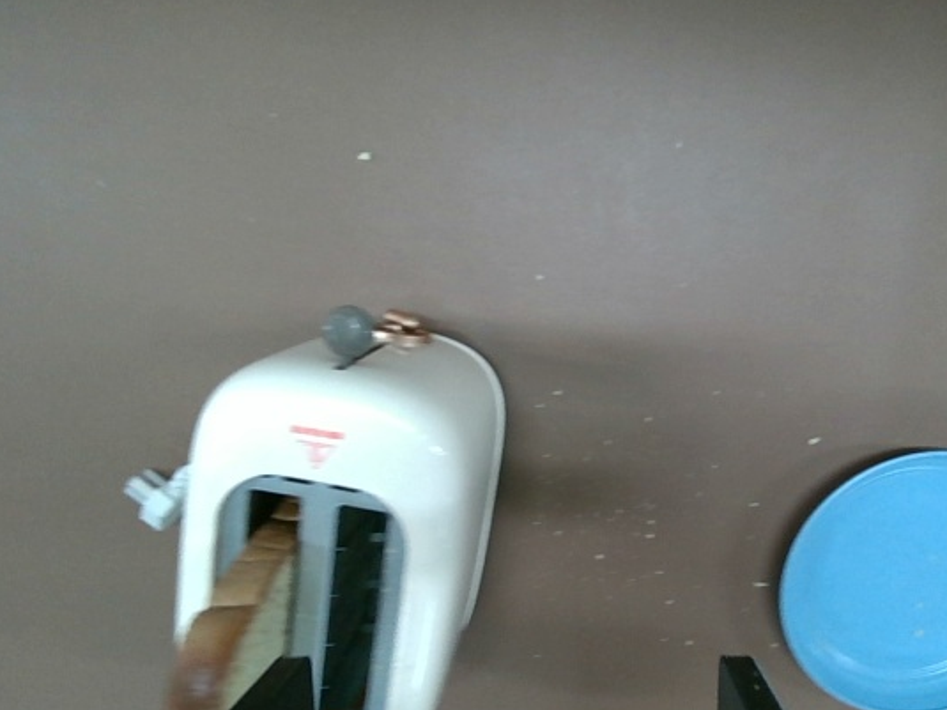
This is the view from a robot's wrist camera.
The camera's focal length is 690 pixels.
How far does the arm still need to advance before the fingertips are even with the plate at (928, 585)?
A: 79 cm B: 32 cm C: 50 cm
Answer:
B
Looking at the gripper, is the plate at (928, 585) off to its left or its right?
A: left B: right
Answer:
B
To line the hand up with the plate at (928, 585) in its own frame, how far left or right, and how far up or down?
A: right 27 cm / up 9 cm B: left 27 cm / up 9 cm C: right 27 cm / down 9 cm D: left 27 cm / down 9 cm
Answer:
C
